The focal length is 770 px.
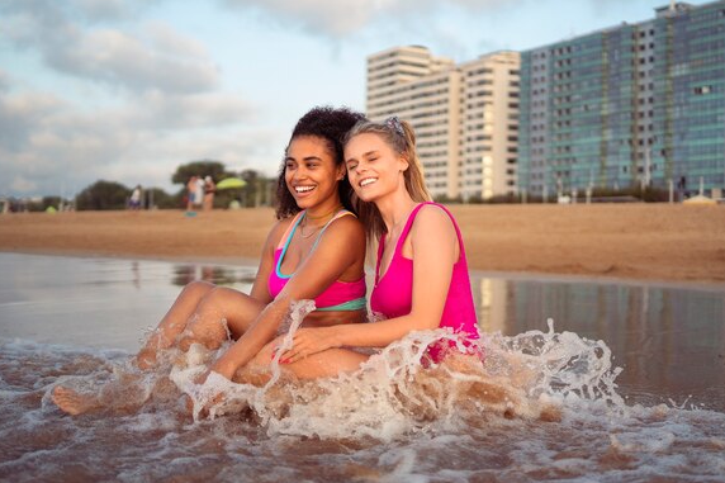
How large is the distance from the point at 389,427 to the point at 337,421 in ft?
0.77

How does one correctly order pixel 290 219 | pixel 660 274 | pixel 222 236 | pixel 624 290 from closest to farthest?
1. pixel 290 219
2. pixel 624 290
3. pixel 660 274
4. pixel 222 236

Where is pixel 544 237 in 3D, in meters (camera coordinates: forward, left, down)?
(19.77, -4.63, -0.10)

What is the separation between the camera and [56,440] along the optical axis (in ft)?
10.6

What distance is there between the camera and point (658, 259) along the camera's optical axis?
581 inches

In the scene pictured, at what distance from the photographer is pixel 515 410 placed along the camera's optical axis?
374cm

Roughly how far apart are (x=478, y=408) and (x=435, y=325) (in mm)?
515

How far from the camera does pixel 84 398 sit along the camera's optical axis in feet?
12.2

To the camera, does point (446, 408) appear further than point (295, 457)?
Yes

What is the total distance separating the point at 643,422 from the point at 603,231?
19.0m

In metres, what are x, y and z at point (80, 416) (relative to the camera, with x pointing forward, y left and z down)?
(3.63, 1.33, 0.83)

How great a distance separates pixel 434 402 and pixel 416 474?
2.69 ft

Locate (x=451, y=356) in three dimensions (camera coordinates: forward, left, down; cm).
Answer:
(366, -42, 54)

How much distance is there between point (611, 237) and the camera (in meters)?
18.9

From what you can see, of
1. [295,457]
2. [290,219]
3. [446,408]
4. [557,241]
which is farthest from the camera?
[557,241]

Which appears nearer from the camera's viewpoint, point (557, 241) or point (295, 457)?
point (295, 457)

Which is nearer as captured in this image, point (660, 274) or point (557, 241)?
point (660, 274)

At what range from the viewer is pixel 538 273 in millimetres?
13081

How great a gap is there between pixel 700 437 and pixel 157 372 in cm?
270

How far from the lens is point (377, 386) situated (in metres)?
3.59

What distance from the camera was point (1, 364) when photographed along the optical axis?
4.96 meters

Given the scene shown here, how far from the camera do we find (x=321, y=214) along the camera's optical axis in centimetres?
426

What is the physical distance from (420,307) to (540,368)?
2.78ft
